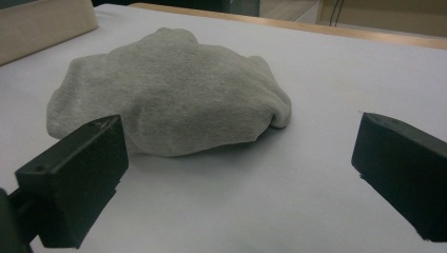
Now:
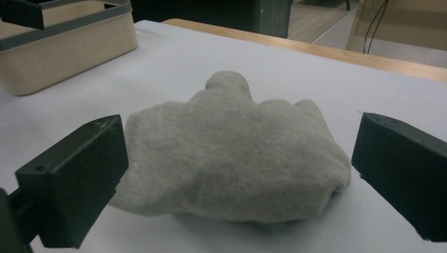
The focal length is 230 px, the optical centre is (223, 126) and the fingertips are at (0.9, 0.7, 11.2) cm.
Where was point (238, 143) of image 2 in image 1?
[174, 72]
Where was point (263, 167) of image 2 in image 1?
[197, 91]
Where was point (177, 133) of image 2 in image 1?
[118, 68]
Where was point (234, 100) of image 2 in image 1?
[172, 38]
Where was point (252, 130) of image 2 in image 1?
[187, 61]
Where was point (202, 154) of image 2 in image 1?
[140, 83]
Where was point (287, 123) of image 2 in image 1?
[222, 58]
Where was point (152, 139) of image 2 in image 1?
[94, 76]
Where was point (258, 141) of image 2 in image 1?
[193, 70]
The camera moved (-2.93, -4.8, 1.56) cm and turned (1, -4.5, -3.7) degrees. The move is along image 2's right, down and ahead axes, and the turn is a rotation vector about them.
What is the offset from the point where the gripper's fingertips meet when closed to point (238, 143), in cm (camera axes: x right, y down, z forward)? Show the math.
In image 1: (174, 72)
Lens distortion: small
With the camera's turn undone = (174, 72) rotated by (-1, 4.5, 3.7) degrees = (196, 74)
Parallax in y = 74 − 143 = -69 px
Pixels from centre = 74 − 126 = -52 px
Depth = (focal length × move down − pixels from centre × move ahead) / parallax = (230 × (-4.8) − (-52) × 1.56) / (-69) = (-1104 − (-81.12)) / (-69) = -1022.88 / (-69) = 14.8 cm
Right of the camera = (x − centre x) × depth / focal length = (238 − 223) × 14.8 / 230 = 1.0 cm
Down from the camera = (y − centre y) × depth / focal length = (143 − 126) × 14.8 / 230 = 1.1 cm
Offset = (right, down, depth) − fingertips = (1.0, 1.1, 14.8) − (0.9, 0.7, 11.2) = (0.1, 0.4, 3.6) cm
If I closed now, would that point be between the fingertips? no
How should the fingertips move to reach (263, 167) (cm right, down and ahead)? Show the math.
In image 1: (197, 91)
Lens distortion: small
With the camera's turn undone = (197, 91) rotated by (-1, 4.5, 3.7) degrees = (217, 94)
Parallax in y = 94 − 167 = -73 px
Pixels from centre = 94 − 126 = -32 px
Depth = (focal length × move down − pixels from centre × move ahead) / parallax = (230 × (-4.8) − (-32) × 1.56) / (-73) = (-1104 − (-49.92)) / (-73) = -1054.08 / (-73) = 14.4 cm
Right of the camera = (x − centre x) × depth / focal length = (263 − 223) × 14.4 / 230 = 2.5 cm
Down from the camera = (y − centre y) × depth / focal length = (167 − 126) × 14.4 / 230 = 2.6 cm
Offset = (right, down, depth) − fingertips = (2.5, 2.6, 14.4) − (0.9, 0.7, 11.2) = (1.6, 1.9, 3.2) cm
If I closed now, would that point be between the fingertips? no
